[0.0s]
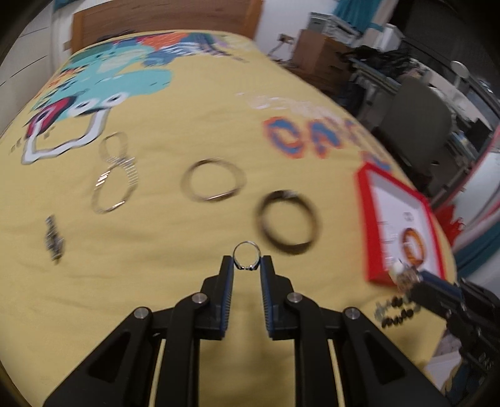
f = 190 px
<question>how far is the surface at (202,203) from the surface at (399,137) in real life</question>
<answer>112.4 cm</answer>
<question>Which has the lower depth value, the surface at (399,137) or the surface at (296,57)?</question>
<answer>the surface at (399,137)</answer>
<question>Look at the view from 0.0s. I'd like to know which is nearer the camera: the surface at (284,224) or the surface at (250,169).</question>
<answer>the surface at (284,224)</answer>
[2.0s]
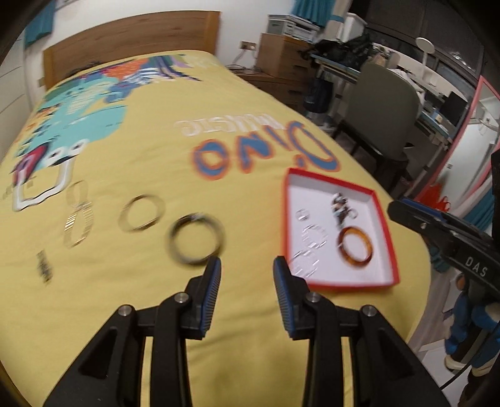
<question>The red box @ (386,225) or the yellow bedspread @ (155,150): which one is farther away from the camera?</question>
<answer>the yellow bedspread</answer>
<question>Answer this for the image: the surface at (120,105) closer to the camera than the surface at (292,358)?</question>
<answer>no</answer>
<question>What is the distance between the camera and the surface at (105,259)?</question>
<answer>21.1 cm</answer>
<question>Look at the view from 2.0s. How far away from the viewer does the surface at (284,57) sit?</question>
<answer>122.7 cm</answer>
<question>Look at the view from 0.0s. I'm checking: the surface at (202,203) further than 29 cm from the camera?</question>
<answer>no</answer>
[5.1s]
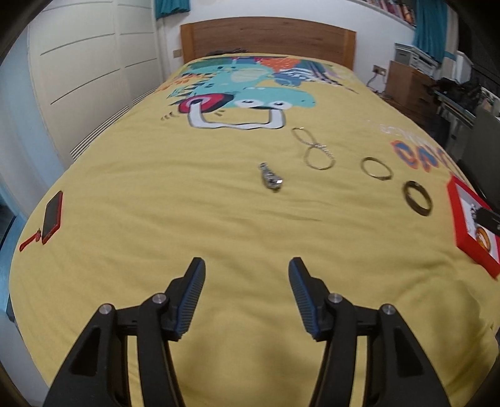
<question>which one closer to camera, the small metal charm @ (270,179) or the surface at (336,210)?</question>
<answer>the surface at (336,210)</answer>
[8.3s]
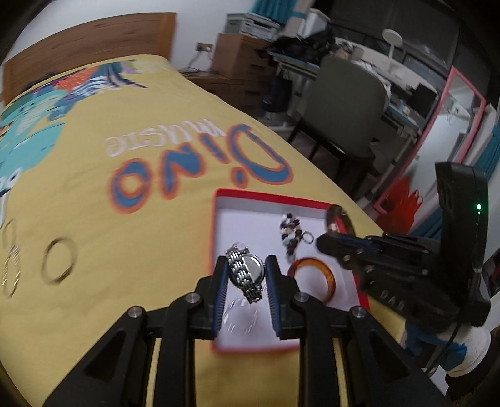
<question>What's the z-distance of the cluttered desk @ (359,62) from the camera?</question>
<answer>59.8 cm</answer>
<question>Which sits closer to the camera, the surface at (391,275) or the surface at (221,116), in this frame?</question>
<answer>the surface at (391,275)</answer>
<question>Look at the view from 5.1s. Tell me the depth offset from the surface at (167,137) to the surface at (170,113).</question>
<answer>11.1 cm</answer>
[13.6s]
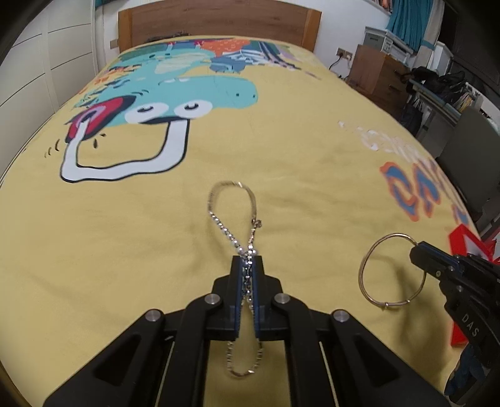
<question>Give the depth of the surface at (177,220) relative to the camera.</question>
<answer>16.6 cm</answer>
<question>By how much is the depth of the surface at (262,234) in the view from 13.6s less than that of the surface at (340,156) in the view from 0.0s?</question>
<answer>16.3 cm</answer>
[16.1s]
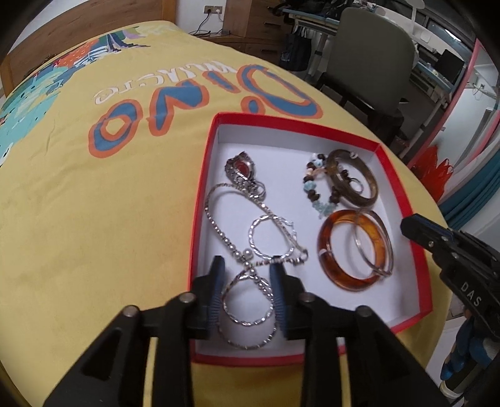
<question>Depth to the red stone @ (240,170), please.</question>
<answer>17.8 cm</answer>
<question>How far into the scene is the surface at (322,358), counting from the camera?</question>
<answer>4.5 cm</answer>
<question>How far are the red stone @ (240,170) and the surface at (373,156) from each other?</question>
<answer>17.8 cm</answer>
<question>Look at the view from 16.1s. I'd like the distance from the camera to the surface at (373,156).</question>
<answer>20.5 cm</answer>
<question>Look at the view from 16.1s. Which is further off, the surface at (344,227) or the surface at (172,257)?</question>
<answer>the surface at (344,227)</answer>
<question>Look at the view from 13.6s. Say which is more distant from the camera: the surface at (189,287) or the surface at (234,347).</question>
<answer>the surface at (189,287)</answer>
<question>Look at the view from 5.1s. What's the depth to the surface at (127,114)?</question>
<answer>63.8 cm</answer>
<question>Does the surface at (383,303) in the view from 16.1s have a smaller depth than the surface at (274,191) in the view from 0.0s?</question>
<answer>yes</answer>
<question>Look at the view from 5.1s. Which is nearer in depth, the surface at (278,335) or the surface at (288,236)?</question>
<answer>the surface at (278,335)</answer>
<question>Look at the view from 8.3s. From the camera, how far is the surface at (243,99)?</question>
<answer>154.6 cm</answer>
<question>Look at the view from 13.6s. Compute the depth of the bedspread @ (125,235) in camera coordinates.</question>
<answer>15.1 cm</answer>
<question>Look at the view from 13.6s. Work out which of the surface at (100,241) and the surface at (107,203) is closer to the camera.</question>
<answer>the surface at (100,241)</answer>
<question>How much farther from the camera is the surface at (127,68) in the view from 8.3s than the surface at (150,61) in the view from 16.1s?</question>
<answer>38.2 cm</answer>
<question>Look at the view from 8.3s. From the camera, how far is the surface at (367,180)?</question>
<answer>123.4 cm</answer>
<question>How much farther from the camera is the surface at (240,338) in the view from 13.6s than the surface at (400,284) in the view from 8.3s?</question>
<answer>2.9 cm</answer>
